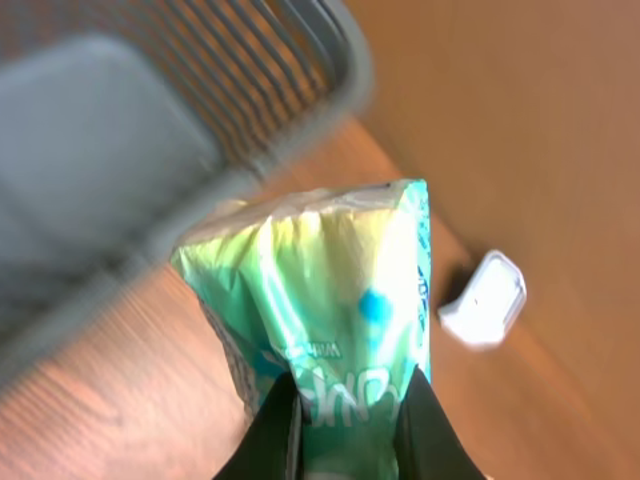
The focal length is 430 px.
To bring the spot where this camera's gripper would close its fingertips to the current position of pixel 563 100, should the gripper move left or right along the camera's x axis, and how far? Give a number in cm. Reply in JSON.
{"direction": "right", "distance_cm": 29.3}

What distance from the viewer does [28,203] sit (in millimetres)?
438

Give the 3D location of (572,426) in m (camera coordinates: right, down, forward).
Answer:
(0.470, 0.346, 0.780)

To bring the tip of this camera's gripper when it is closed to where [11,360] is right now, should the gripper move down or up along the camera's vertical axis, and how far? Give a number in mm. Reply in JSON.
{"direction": "down", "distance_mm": 19}

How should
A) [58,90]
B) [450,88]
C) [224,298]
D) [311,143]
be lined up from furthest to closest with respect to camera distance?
1. [450,88]
2. [58,90]
3. [311,143]
4. [224,298]

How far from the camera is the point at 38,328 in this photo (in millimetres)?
202

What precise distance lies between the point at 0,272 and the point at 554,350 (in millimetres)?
850

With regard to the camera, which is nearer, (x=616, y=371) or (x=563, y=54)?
(x=563, y=54)

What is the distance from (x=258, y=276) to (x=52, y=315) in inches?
6.73

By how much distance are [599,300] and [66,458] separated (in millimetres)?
733

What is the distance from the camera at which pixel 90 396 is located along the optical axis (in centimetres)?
44.2

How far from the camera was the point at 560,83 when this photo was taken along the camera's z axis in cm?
50.1

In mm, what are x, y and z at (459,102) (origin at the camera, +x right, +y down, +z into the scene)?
(195, -193, 598)

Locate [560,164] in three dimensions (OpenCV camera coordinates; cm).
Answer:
(32.1, -10.0, 56.3)

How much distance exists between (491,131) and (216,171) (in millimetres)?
377

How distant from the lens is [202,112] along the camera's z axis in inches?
21.06

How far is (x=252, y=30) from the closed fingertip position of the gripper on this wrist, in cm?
39.4

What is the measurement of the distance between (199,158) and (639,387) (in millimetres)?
811

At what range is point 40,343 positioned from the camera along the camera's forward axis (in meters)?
0.200

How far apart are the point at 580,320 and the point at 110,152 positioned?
2.449 feet

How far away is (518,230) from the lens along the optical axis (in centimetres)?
67.2

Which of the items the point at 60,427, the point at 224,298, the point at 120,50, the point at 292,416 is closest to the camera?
the point at 292,416

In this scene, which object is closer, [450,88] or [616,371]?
[450,88]

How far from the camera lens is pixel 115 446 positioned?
1.447ft

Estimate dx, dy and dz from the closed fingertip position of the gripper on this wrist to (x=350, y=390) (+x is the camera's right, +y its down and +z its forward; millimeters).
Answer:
(3, -8, -20)

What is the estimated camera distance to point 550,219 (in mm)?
625

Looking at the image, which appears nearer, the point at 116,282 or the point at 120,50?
the point at 116,282
